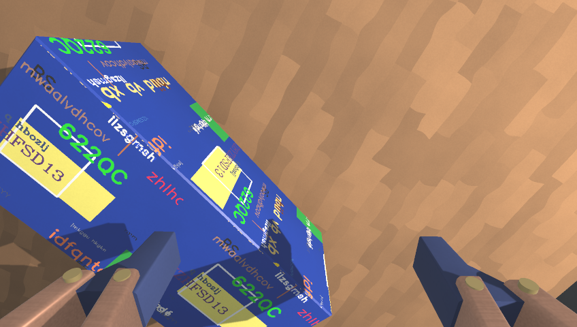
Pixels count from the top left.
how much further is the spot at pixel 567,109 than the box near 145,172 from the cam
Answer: 58 mm
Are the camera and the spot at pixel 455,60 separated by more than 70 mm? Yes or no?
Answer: Yes
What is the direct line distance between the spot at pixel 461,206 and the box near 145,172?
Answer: 209 mm
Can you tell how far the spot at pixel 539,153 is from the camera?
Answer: 191 mm
